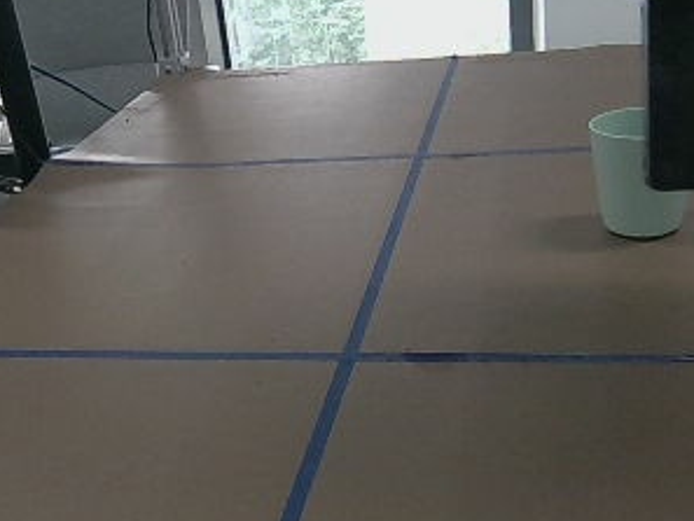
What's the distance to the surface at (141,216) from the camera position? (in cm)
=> About 96.6 centimetres from the camera.
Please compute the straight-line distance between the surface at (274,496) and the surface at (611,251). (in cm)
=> Somewhere around 36.1 centimetres.
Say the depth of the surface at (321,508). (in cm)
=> Roughly 55.6 centimetres from the viewpoint.
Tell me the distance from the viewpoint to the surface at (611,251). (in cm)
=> Roughly 81.2 centimetres.
